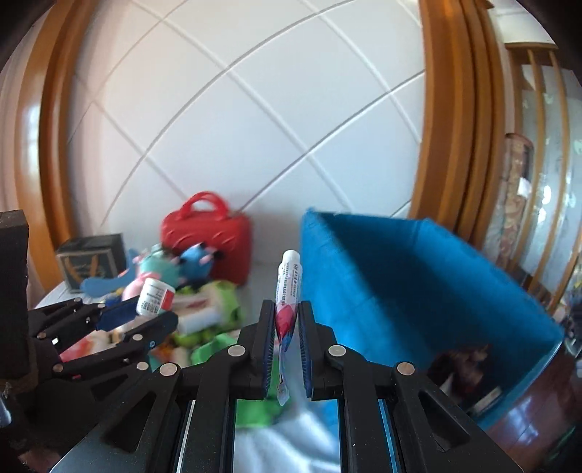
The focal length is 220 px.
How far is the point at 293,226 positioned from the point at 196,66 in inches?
27.87

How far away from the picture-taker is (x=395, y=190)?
31.69 inches

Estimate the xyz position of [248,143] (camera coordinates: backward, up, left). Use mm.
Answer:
(-694, 349, 128)

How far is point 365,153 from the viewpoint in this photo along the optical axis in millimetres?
736

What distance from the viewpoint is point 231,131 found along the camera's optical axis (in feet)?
2.198

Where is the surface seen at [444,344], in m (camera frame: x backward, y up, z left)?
(-0.452, -0.260, -0.424)

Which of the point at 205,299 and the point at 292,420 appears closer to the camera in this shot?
the point at 292,420

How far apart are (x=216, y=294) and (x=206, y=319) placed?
0.249 ft

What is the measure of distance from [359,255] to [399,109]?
593 mm

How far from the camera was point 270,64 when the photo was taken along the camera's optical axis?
0.571 meters

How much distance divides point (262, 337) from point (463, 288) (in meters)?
0.567

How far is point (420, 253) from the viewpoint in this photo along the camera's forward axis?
0.612 meters

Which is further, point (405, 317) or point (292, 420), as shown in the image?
point (405, 317)

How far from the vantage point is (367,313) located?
0.234 meters

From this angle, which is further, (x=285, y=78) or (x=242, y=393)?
(x=285, y=78)

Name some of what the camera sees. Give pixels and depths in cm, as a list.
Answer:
- open crate [400,291]: 69.5 cm
- bottle [154,294]: 16.1 cm

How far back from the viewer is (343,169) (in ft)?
2.487

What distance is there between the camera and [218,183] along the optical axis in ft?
2.448
